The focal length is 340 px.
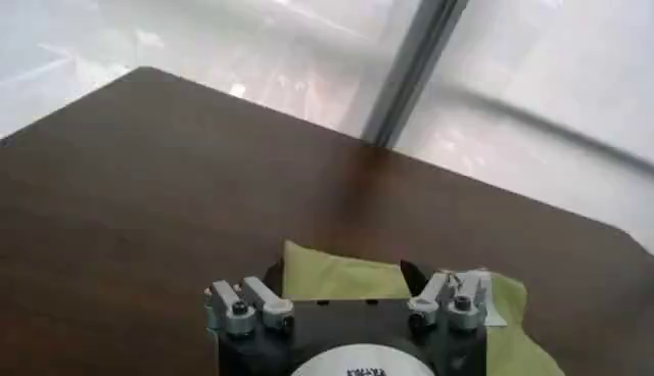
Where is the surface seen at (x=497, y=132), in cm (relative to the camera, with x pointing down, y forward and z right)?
(-15.1, 90.4, 46.4)

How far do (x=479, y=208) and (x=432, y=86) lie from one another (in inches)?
14.69

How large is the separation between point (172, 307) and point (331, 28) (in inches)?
27.43

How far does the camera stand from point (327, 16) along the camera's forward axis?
0.762 m

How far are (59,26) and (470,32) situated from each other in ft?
3.128

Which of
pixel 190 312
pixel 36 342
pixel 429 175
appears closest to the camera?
pixel 36 342

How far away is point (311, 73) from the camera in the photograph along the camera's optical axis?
83.0 cm

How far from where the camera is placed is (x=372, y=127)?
0.909 meters

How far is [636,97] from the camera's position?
2.736 feet

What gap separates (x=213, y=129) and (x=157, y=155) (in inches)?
4.85

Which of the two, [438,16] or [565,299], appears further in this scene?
[438,16]

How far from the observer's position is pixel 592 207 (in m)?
1.002

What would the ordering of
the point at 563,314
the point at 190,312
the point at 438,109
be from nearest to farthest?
the point at 190,312
the point at 563,314
the point at 438,109

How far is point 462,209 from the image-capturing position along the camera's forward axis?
0.596 meters

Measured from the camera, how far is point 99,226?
323 millimetres

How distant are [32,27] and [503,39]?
3.591 feet

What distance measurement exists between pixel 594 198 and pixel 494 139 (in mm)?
379

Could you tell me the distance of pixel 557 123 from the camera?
2.885ft

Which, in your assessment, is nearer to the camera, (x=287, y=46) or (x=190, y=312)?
(x=190, y=312)

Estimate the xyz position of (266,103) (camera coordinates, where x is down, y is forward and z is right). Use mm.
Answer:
(-219, 870, -151)

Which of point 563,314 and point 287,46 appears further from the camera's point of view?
point 287,46

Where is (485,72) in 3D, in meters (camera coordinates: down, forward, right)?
(-0.286, 0.823, 0.395)

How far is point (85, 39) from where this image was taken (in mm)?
789
